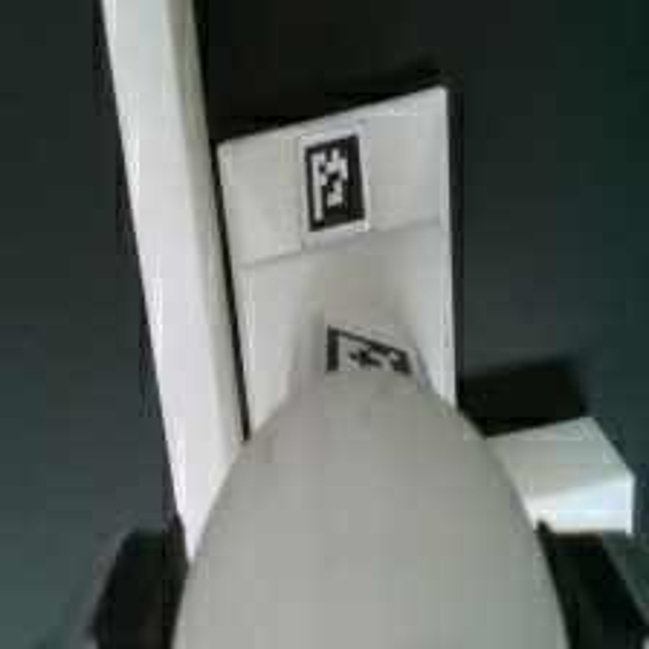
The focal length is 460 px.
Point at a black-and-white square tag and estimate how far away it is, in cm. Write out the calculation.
Location: (331, 163)
Endpoints: (303, 186), (367, 183)
Size in pixels = √((367 − 303)² + (186 − 183)²) = 64 px
Actual size ≈ 2.3 cm
Distance from the camera = focal length × actual size / size in pixels = 460 × 2.3 / 64 = 16.5 cm
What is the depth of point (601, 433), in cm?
18.9
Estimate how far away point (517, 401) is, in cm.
19.8
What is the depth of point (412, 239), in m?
0.122
